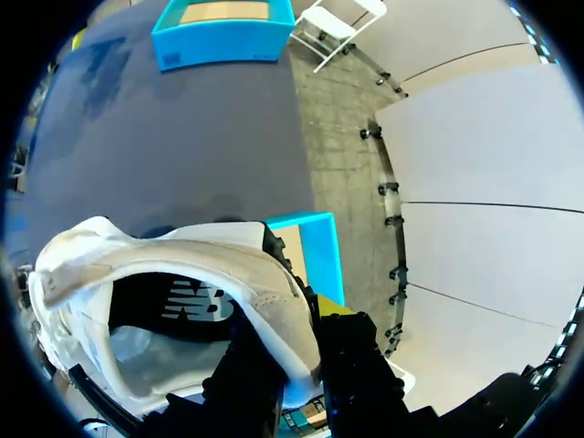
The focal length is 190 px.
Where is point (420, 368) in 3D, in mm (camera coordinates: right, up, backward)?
(1376, -1711, -1487)

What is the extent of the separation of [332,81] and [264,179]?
4.854 ft

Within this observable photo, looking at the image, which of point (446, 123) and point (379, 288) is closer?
point (446, 123)

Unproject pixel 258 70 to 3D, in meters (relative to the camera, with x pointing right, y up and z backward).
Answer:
(-0.112, 0.376, -0.349)

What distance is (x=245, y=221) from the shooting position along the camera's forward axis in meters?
0.38

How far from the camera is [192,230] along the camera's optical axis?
4.80 inches

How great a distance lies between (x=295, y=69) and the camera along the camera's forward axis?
114.7cm

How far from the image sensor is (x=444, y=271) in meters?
1.25

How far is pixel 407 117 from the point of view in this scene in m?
1.11

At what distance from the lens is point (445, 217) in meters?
1.15

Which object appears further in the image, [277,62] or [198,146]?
[277,62]

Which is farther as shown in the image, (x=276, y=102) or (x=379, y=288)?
(x=379, y=288)

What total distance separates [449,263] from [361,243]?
0.78 metres

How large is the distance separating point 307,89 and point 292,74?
1.05 meters

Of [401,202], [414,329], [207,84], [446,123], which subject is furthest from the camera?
[414,329]

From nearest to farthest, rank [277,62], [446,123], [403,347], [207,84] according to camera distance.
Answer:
[207,84]
[277,62]
[446,123]
[403,347]

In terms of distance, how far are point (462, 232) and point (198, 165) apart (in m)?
1.53

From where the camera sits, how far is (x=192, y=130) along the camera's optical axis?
0.31m

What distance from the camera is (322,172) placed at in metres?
1.31

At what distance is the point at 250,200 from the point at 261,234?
0.27 meters

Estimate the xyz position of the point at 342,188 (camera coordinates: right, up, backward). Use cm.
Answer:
(28.3, 26.8, -139.3)

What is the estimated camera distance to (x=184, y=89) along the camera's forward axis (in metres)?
0.28

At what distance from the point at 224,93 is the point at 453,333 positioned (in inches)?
87.11
